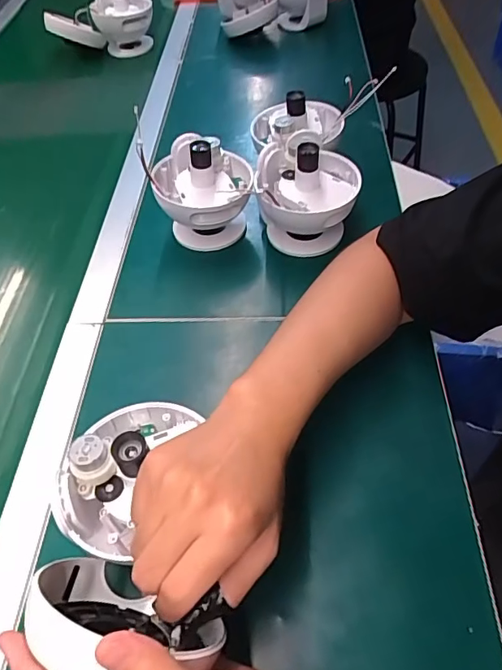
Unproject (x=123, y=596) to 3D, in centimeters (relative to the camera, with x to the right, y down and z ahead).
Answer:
(-9.0, 18.6, 34.7)

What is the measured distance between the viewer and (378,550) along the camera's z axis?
1.263ft

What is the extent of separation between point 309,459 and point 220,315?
19.4 centimetres

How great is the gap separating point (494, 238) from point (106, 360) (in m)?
0.376

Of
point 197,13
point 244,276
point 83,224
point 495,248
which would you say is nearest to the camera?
point 495,248

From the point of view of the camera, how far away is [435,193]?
94.1 cm

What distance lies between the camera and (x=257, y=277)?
57.5 centimetres

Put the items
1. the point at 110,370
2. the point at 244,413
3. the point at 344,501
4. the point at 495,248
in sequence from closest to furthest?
the point at 244,413 < the point at 495,248 < the point at 344,501 < the point at 110,370

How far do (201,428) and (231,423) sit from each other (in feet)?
0.070

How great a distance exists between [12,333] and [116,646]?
0.402 m

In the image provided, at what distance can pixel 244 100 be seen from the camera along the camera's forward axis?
0.819 metres

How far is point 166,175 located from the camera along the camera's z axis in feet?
1.890

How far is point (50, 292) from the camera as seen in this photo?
59.0cm

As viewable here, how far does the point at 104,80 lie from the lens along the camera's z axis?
3.010 ft

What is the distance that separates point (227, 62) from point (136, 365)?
0.688 m

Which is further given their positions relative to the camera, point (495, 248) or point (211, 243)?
point (211, 243)

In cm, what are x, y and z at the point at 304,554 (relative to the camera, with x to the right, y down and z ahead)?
(4.2, 17.2, 38.2)

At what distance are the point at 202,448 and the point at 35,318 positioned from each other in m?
0.338

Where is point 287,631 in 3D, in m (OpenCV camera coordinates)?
(0.027, 0.216, 0.356)

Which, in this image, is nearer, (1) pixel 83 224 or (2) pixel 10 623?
(2) pixel 10 623

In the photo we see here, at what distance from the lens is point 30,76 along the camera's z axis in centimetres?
101.9

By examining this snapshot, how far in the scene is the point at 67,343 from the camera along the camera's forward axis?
1.733 feet

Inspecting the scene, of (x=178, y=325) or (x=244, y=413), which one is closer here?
(x=244, y=413)
